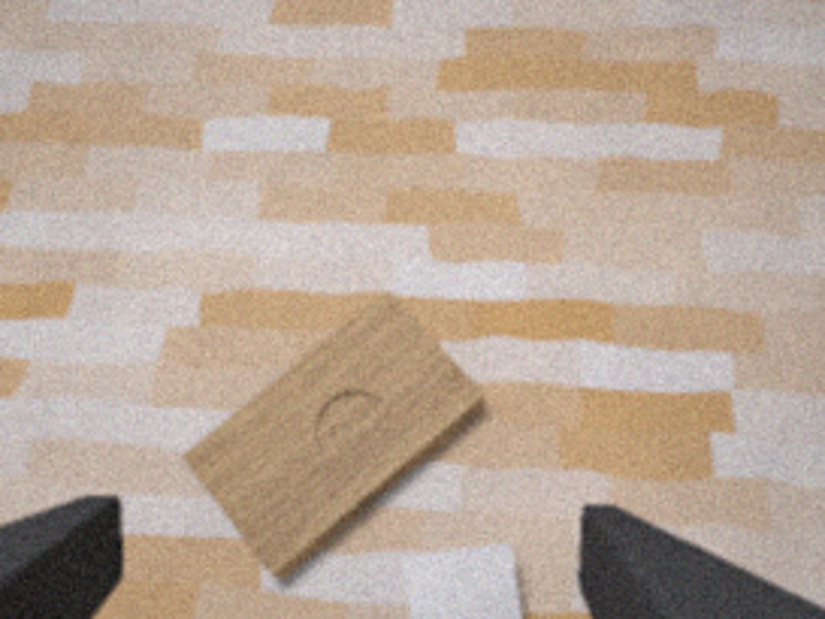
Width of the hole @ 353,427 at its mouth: 33 millimetres
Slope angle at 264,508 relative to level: 0°
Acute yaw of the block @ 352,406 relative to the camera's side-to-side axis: 40°
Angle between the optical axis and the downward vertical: 22°
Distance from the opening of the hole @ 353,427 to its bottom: 5 millimetres
